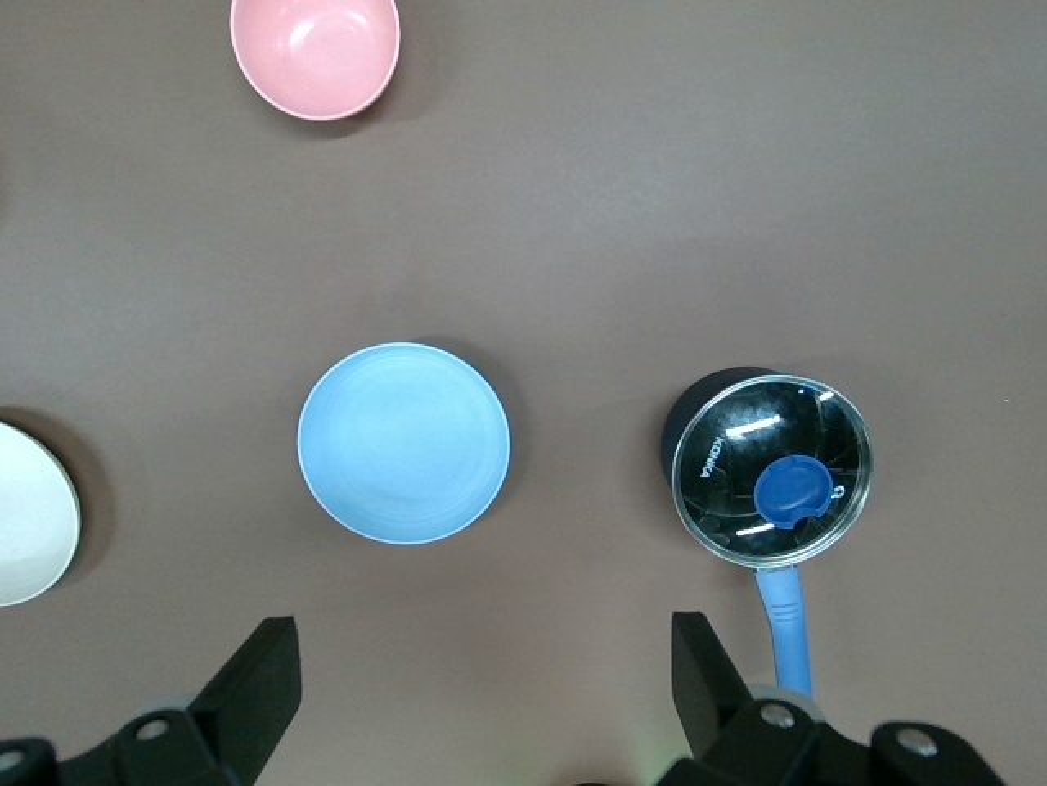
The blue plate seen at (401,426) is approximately 7.8 in in width.
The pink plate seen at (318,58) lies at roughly 21.4 in from the camera.
